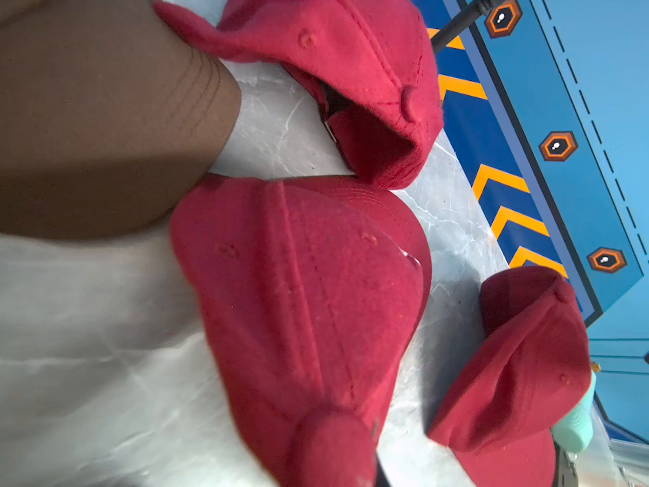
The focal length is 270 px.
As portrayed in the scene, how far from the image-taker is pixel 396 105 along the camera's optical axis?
0.133 meters

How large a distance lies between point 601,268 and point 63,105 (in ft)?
2.180

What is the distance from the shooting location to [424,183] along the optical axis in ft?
1.102

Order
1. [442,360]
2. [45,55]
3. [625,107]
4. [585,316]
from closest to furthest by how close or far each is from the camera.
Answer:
1. [45,55]
2. [442,360]
3. [625,107]
4. [585,316]

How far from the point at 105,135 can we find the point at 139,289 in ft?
0.220

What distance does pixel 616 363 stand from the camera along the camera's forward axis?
49.0cm

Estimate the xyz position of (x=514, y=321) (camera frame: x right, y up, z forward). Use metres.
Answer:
(0.159, -0.061, 0.220)

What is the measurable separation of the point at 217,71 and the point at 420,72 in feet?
0.377

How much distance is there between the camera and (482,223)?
416 millimetres

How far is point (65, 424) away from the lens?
4.51 inches

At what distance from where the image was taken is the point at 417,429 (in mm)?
229

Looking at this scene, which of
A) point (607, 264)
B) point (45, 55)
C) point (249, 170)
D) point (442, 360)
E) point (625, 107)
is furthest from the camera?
point (607, 264)

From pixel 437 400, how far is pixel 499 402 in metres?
0.054

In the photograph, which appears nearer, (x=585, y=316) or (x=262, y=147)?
(x=262, y=147)

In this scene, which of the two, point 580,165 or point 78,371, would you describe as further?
point 580,165

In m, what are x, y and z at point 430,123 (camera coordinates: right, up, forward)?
(0.062, 0.066, 0.156)

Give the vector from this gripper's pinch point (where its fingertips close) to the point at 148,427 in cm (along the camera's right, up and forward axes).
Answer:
(-8.4, -2.9, 3.3)

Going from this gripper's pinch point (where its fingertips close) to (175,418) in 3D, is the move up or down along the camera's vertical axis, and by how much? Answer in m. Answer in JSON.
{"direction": "down", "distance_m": 0.030}

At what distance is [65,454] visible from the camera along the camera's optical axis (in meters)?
0.113

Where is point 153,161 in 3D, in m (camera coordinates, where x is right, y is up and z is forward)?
(-0.078, 0.035, 0.129)

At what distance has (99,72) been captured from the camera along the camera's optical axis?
0.118 meters

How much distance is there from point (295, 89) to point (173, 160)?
14.4 centimetres

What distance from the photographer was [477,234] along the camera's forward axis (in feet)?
1.306

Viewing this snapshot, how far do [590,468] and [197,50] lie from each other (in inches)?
30.70

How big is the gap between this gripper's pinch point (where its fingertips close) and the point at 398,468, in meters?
0.168

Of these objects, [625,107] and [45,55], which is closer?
[45,55]

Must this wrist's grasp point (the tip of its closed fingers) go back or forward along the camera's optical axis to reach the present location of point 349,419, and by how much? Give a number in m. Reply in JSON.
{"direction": "back", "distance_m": 0.027}
